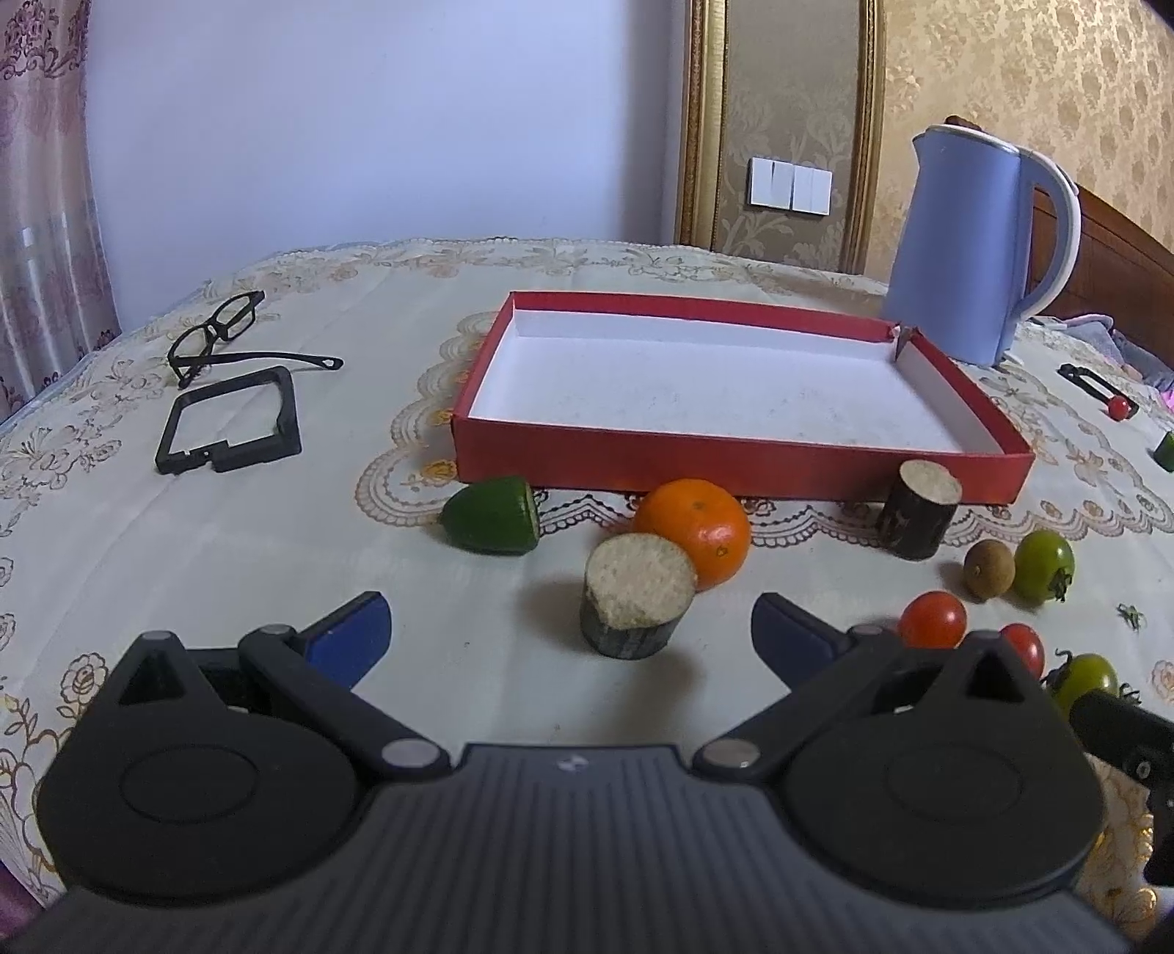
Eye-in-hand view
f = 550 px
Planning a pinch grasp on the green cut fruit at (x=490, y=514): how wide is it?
Probably around 3.8 centimetres.
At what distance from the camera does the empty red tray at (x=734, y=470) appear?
It's 23.4 centimetres away.
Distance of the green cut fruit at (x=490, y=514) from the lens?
It's about 20.4 centimetres away.
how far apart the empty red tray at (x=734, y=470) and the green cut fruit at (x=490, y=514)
I get 10.7 centimetres.
